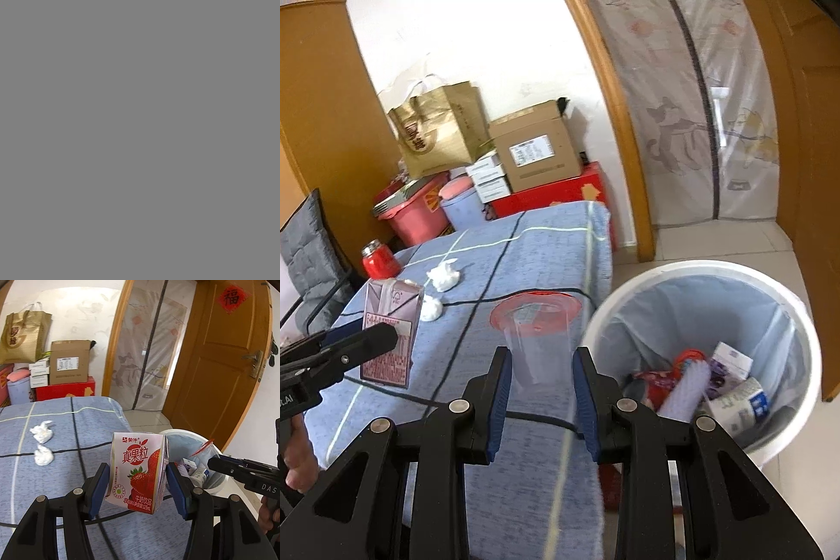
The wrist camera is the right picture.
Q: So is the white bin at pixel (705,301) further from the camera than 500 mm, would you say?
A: No.
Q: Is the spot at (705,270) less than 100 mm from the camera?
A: No.
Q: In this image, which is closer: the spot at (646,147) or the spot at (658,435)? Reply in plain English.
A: Comparing the spot at (646,147) with the spot at (658,435), the nearer to the camera is the spot at (658,435).
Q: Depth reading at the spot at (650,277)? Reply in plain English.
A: The distance between the lens and the spot at (650,277) is 299 mm.
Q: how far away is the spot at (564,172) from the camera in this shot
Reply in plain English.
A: Judging by eye, the spot at (564,172) is 817 mm from the camera.
